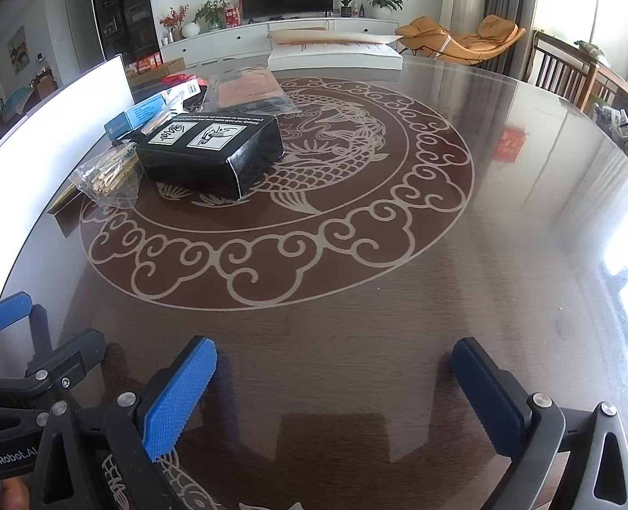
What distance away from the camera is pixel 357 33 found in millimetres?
376

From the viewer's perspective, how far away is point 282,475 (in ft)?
0.284

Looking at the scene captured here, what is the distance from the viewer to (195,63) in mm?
2259

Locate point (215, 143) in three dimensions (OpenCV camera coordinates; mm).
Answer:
(-64, -72, 165)

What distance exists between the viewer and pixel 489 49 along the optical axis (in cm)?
129.5

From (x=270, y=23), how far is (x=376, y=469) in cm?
298.4

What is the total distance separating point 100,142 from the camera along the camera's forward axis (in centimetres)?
28.6

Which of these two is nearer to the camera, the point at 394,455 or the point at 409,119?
the point at 394,455

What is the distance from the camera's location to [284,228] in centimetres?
16.4

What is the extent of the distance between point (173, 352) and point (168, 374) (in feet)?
0.143

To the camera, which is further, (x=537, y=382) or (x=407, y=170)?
(x=407, y=170)

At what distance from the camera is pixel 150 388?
0.239 ft

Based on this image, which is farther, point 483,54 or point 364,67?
point 483,54

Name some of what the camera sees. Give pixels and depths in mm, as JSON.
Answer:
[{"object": "stick bag", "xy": [108, 178], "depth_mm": 181}, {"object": "black box", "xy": [211, 153], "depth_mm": 160}]

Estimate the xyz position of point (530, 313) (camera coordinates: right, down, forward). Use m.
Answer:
(0.119, 0.033, 0.119)

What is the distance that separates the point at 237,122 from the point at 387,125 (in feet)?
0.456

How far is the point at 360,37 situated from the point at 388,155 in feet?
1.164

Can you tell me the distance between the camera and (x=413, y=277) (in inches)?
5.48
